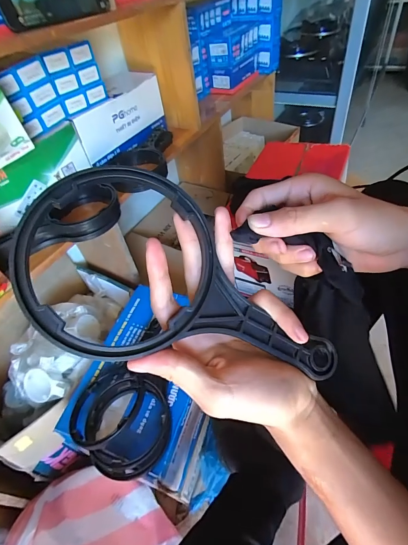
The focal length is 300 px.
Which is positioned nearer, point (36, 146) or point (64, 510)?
point (36, 146)

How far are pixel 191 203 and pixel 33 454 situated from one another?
0.624 metres

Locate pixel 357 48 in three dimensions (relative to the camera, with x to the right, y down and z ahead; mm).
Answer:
(607, -884, 1084)

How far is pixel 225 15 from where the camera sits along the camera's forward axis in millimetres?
932

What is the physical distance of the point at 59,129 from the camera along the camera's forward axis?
21.09 inches

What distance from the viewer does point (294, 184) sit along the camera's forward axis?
0.230m

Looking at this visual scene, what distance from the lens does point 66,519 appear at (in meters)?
0.609

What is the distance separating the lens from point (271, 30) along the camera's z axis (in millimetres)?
966

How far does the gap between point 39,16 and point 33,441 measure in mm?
712

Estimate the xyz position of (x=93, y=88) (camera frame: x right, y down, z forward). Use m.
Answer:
(-0.230, -0.385, 0.588)

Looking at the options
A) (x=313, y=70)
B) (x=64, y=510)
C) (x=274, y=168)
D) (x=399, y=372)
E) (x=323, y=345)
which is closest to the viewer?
(x=323, y=345)

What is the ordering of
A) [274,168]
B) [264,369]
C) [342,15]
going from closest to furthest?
[264,369] < [274,168] < [342,15]

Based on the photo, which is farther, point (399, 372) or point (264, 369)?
point (399, 372)

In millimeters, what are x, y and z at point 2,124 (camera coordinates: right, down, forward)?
(-307, -227, 438)

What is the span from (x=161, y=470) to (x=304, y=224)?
452 millimetres

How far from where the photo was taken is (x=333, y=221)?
203 millimetres

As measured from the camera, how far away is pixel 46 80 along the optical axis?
1.644 ft

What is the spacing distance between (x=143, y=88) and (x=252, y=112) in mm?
754

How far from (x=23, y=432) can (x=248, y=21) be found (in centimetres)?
133.2

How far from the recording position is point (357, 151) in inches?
71.73

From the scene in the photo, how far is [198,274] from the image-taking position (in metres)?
0.229

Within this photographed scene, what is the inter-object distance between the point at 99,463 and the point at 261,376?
0.402m

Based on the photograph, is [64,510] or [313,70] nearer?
[64,510]
